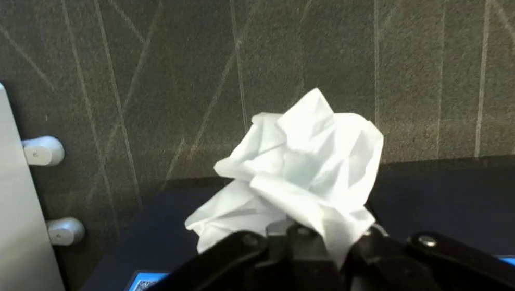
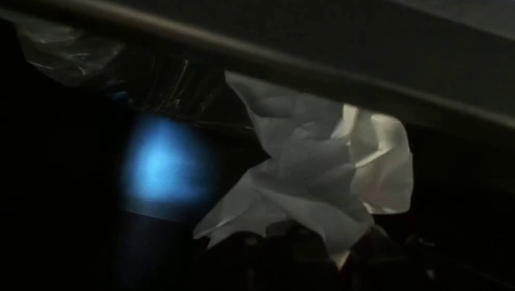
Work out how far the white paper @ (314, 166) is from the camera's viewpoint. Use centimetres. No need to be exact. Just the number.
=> 14
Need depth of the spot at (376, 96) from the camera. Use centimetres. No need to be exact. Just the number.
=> 7
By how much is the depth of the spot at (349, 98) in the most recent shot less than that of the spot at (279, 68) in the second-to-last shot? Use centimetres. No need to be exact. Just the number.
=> 82
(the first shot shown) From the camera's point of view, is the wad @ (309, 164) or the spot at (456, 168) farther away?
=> spot at (456, 168)
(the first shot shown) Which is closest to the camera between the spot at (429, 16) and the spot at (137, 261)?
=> spot at (137, 261)
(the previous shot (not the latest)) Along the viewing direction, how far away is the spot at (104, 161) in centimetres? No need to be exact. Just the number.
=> 98
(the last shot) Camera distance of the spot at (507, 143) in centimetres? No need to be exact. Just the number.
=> 8
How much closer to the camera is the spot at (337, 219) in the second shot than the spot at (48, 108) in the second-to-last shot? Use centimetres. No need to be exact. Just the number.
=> 82
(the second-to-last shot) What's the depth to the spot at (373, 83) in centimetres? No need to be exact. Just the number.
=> 90
